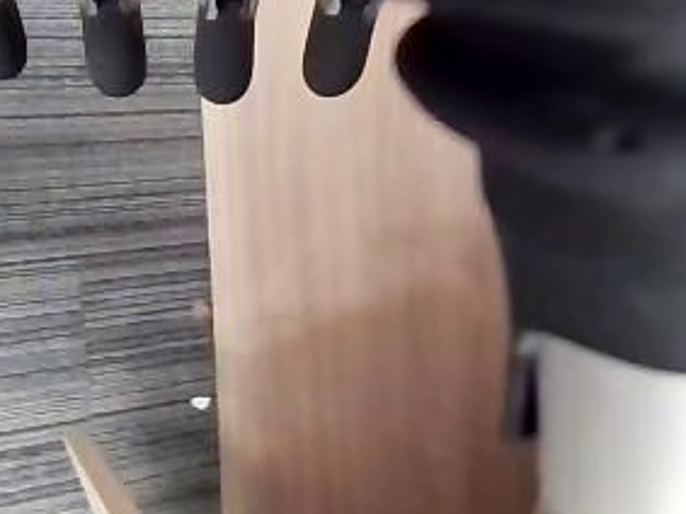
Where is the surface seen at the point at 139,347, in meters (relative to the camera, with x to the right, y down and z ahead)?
(-0.173, 0.078, 0.611)

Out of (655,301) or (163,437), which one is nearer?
(655,301)

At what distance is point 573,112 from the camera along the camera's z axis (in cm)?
4.9

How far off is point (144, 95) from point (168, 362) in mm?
230

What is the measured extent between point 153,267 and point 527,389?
0.572m

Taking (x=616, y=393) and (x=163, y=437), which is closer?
(x=616, y=393)

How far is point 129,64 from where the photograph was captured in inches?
6.29

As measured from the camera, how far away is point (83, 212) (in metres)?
0.573

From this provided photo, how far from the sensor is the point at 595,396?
0.058m

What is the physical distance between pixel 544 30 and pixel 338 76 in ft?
0.341

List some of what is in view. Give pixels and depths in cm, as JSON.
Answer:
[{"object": "wooden panel", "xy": [352, 418], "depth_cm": 64.8}]

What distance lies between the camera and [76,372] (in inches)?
22.99

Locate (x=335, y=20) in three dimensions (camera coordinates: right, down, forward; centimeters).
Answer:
(-0.1, -4.2, 13.2)

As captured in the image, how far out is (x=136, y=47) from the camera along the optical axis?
6.23 inches

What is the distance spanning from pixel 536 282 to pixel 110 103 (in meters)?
0.571

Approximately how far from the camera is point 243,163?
22.78 inches

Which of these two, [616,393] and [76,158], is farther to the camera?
[76,158]

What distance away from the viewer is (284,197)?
0.596 metres
